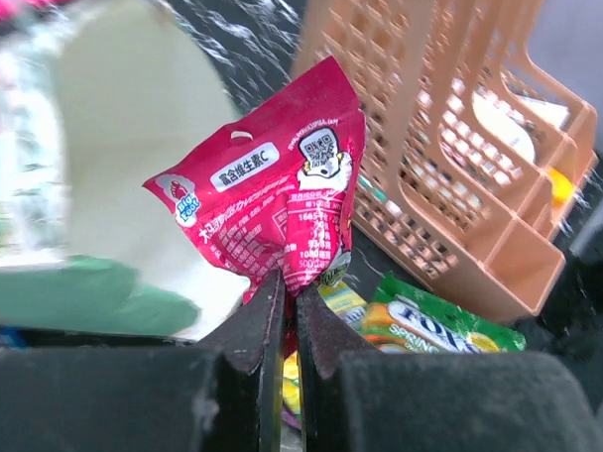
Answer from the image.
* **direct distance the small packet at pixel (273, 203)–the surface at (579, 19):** 69.0 centimeters
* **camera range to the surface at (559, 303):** 46.9 centimeters
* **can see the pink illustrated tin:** no
